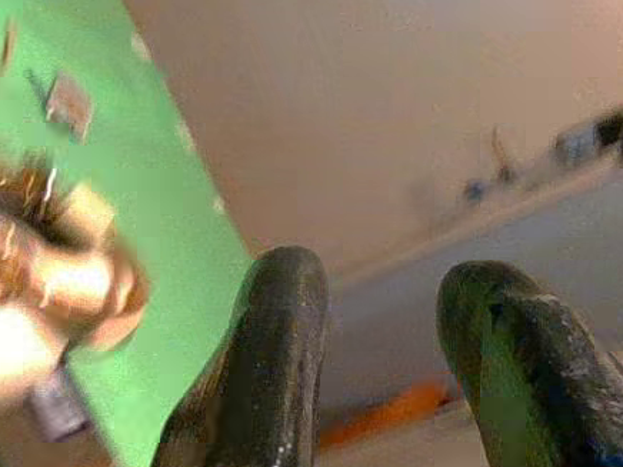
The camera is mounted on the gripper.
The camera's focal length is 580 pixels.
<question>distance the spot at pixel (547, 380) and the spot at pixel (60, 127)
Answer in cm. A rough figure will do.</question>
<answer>64 centimetres</answer>
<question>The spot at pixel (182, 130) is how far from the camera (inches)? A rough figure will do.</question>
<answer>37 inches</answer>
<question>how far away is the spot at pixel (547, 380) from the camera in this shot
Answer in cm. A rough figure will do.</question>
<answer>7 centimetres</answer>
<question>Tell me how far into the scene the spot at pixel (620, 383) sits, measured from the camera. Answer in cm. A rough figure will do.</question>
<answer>6 centimetres</answer>
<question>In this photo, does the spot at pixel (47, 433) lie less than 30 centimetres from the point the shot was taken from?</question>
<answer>No</answer>
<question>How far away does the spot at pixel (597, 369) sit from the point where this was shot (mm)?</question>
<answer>64 millimetres</answer>
